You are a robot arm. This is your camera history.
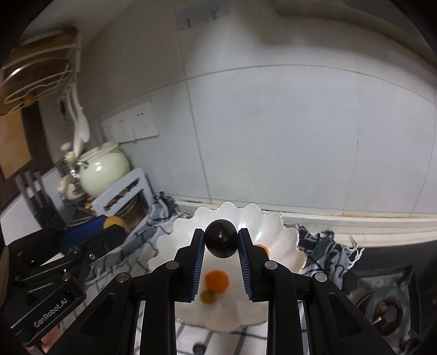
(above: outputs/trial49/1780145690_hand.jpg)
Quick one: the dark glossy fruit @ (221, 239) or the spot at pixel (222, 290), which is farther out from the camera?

I'd go with the spot at pixel (222, 290).

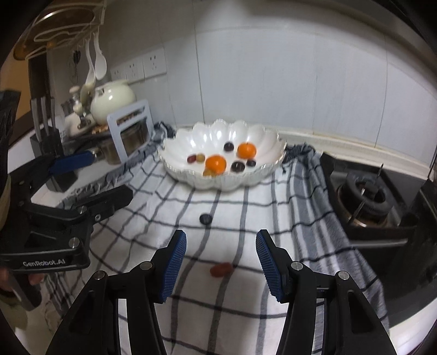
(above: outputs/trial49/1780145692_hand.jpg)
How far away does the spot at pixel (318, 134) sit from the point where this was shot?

The spot at pixel (318, 134) sits about 0.433 m away.

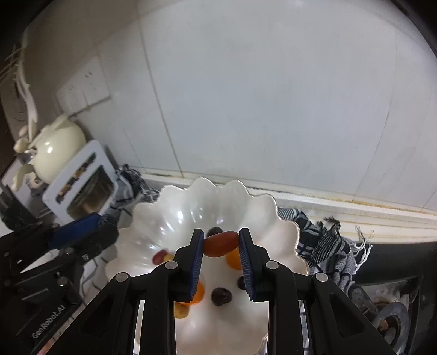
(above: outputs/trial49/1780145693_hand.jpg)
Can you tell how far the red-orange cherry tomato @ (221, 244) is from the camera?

It's roughly 0.114 m from the lens.

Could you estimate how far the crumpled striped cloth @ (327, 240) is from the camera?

Its depth is about 0.219 m.

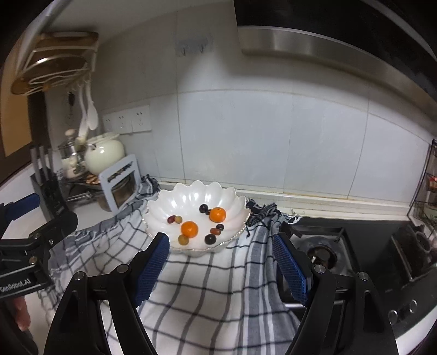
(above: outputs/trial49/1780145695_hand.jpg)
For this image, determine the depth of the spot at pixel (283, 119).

Roughly 0.417 m.

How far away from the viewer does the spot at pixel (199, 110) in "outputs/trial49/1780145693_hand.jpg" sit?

About 0.220 m.

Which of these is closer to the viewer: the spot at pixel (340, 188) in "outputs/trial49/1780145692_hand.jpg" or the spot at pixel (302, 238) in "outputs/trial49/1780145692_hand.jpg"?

That's the spot at pixel (302, 238) in "outputs/trial49/1780145692_hand.jpg".

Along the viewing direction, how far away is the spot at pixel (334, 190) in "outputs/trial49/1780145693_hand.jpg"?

Roughly 0.247 m.

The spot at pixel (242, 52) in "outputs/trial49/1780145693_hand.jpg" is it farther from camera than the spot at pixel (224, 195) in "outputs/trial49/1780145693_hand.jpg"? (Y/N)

N

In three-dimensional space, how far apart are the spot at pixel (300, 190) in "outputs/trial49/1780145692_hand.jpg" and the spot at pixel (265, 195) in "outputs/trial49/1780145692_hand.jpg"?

It comes to 0.070 m.

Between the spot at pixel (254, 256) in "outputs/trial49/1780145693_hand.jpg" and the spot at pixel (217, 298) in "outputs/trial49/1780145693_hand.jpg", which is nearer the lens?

The spot at pixel (254, 256) in "outputs/trial49/1780145693_hand.jpg".

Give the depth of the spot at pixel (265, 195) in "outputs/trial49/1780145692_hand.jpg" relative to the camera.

It's about 0.310 m away.

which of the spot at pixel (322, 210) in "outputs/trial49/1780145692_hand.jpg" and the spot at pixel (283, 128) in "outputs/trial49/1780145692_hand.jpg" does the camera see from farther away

It would be the spot at pixel (283, 128) in "outputs/trial49/1780145692_hand.jpg".

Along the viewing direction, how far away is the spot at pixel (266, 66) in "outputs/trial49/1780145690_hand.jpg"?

Approximately 0.228 m.

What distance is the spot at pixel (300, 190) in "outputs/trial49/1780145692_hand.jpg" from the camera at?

Roughly 0.299 m from the viewpoint.

